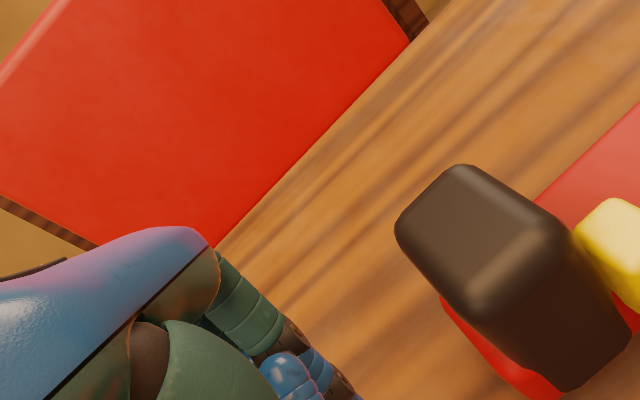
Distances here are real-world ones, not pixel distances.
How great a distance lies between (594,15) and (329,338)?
247 mm

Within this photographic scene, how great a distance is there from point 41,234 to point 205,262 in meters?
2.165

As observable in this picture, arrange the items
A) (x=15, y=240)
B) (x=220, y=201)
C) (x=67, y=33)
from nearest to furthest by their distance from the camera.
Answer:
(x=67, y=33) < (x=220, y=201) < (x=15, y=240)

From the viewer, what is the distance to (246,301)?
13.6 cm

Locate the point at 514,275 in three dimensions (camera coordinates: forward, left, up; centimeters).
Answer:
(11.5, -5.2, -2.0)

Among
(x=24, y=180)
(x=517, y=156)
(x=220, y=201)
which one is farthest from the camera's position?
(x=220, y=201)

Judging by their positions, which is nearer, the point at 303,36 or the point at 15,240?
the point at 303,36

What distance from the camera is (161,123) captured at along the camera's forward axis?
0.854 metres

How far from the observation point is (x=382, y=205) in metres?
0.287

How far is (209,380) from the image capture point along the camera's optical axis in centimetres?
7.9

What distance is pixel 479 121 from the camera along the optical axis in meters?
0.271

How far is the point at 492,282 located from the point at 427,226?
30 millimetres

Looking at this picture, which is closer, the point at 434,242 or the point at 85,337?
the point at 85,337

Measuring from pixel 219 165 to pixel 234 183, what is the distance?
5.5 cm

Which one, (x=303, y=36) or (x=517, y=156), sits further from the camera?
(x=303, y=36)

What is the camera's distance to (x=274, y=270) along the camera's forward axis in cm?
32.8

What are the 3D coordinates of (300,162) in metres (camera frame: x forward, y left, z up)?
(0.395, 0.018, 0.034)

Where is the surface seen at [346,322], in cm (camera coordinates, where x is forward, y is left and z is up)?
(25.1, -1.5, -7.1)

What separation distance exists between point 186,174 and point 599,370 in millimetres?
866

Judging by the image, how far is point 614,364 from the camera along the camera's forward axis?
0.156 meters

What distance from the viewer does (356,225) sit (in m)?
0.294

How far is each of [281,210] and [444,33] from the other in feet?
0.654

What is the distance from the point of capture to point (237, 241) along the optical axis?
39.1cm
